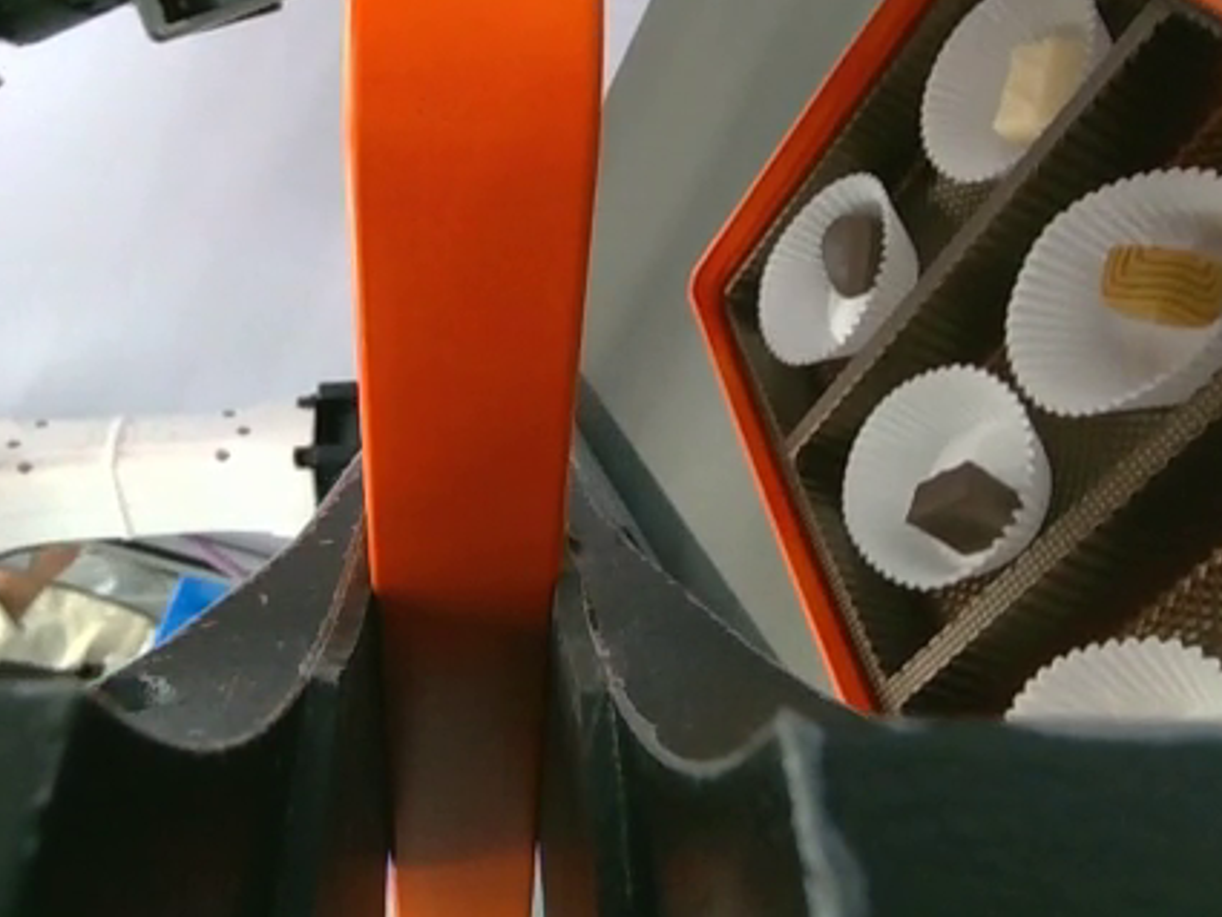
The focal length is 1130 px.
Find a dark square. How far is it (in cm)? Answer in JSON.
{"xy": [961, 501], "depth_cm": 35.0}
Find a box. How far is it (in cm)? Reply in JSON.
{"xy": [792, 481], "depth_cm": 39.9}
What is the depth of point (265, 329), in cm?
91.5
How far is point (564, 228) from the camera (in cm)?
7.5
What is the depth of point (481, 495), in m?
0.088
